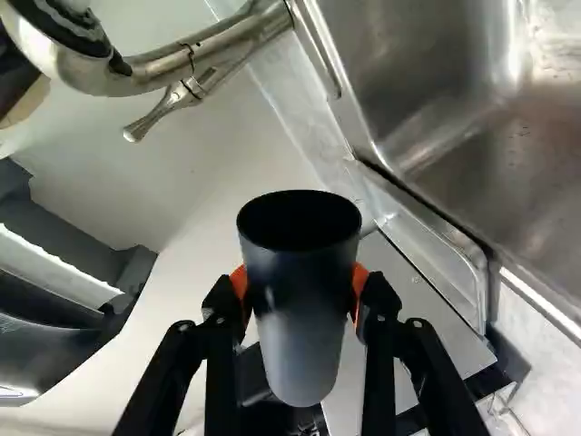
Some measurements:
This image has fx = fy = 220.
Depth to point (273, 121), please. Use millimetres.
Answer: 436 millimetres.
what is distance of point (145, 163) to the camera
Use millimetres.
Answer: 425 millimetres.
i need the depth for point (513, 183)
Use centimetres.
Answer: 23.8 centimetres.
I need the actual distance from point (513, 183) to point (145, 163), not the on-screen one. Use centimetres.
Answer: 57.6 centimetres.
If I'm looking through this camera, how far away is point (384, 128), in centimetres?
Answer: 32.7 centimetres.
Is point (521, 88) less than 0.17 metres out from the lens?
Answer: No.
